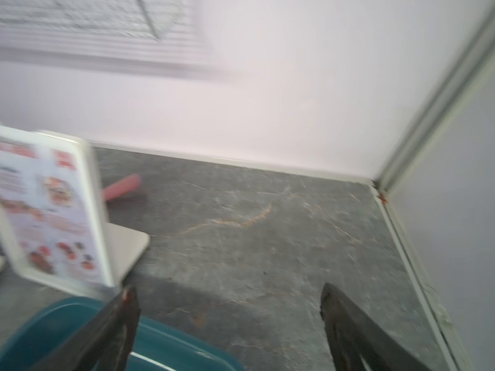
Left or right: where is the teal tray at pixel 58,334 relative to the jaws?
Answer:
Left
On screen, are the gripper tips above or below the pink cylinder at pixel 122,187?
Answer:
Below
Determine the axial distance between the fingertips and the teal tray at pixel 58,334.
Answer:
~6.7 centimetres
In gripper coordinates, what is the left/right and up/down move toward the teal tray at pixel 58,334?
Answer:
18.4 centimetres to the left; 15.2 centimetres down
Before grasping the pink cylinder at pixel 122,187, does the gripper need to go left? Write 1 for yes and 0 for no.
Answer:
1
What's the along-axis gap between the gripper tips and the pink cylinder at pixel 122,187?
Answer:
~28.7 centimetres
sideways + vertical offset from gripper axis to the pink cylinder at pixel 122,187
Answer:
20.7 centimetres to the left; 10.2 centimetres down
